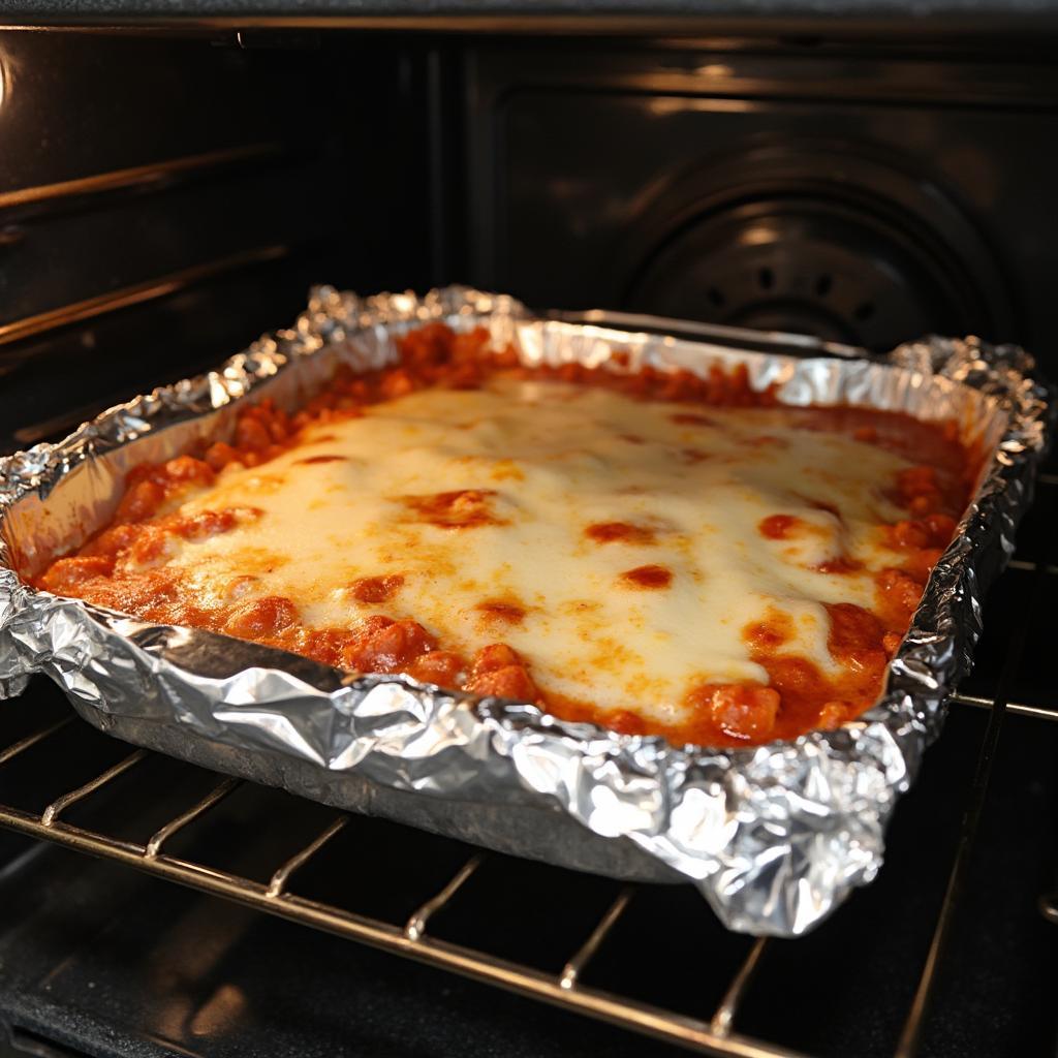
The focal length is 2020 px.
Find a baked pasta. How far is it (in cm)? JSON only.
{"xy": [554, 539], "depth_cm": 78.4}
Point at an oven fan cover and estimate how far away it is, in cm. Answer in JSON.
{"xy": [814, 253], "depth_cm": 92.2}
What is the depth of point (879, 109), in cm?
90.1
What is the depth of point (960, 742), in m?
0.865
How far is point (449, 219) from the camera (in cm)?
101.7
